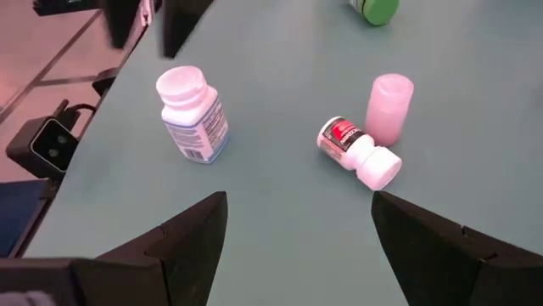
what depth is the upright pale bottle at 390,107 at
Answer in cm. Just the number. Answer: 22.4
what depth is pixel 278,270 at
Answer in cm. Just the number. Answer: 20.2
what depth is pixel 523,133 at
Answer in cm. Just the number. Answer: 25.3
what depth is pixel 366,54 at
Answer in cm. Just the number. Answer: 35.4
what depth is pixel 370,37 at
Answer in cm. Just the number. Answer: 37.5
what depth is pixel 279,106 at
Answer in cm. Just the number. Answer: 31.0
